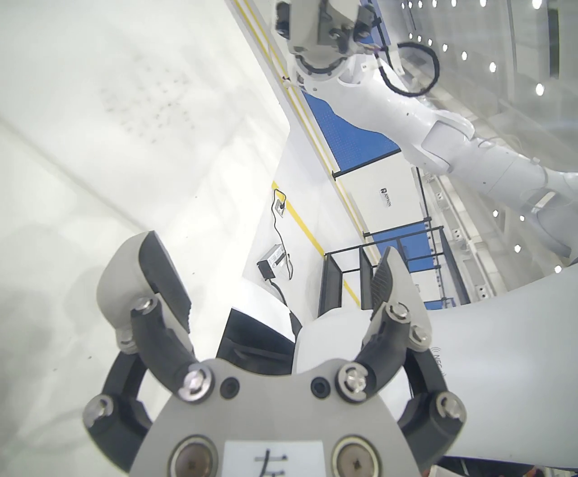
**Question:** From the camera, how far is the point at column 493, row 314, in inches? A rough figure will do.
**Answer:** approx. 12 inches

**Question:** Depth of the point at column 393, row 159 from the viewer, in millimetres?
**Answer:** approx. 3313 millimetres

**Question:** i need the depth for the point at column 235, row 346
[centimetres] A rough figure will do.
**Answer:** approx. 73 centimetres

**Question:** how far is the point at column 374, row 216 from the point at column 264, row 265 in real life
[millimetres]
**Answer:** approx. 3449 millimetres

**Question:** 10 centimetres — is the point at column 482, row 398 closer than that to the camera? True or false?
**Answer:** false

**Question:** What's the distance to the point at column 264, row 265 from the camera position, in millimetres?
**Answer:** approx. 1487 millimetres

